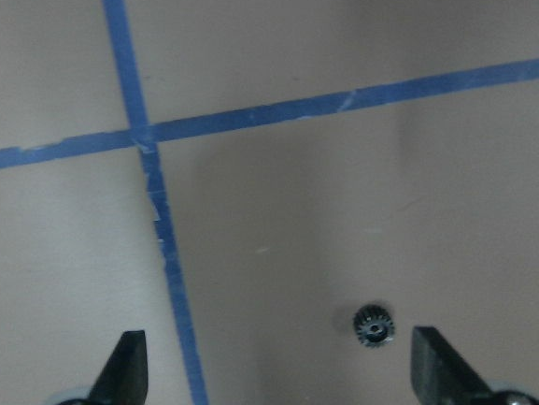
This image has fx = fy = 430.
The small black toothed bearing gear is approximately 2.1 cm in width.
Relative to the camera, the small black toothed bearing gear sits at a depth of 25.0 cm.
